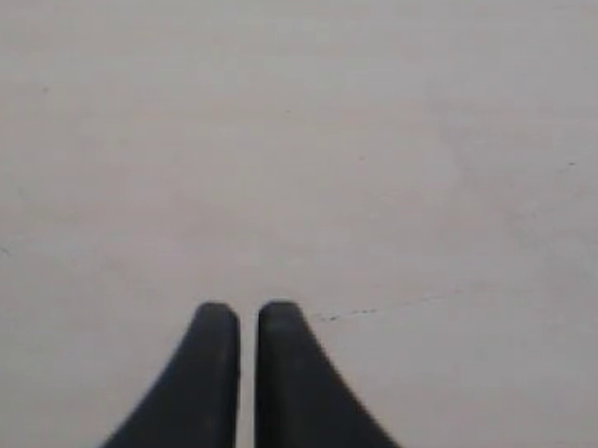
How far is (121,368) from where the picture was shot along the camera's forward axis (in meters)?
0.319

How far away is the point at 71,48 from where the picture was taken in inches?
20.21

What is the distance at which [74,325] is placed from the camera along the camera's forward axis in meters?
0.334

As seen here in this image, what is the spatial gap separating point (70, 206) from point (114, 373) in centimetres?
10.7

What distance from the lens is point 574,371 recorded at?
1.084 ft

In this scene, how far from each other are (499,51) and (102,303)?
321 mm

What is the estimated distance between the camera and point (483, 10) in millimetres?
580

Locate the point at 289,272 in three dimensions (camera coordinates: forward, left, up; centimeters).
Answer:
(36.4, 0.4, -2.1)

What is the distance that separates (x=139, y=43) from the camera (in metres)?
0.523

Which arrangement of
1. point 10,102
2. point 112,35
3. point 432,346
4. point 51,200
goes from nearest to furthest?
point 432,346 → point 51,200 → point 10,102 → point 112,35

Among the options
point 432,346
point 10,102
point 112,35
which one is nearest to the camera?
point 432,346

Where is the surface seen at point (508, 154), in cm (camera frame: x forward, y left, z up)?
(44.2, -11.2, 3.8)

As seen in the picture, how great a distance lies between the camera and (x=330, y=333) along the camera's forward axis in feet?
1.108

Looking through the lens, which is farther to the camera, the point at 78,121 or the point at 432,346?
the point at 78,121

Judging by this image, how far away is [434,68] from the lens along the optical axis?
51.2 centimetres

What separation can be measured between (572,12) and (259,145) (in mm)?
283

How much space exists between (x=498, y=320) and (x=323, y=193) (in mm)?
107

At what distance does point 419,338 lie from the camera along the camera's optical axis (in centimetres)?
33.9

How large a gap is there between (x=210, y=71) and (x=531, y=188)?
8.07 inches

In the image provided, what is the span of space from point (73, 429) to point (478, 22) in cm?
40.1

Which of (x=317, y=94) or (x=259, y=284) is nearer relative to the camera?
(x=259, y=284)

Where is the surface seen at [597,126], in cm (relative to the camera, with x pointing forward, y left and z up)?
(46.7, -16.9, 5.6)

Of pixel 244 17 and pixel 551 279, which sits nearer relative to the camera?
pixel 551 279
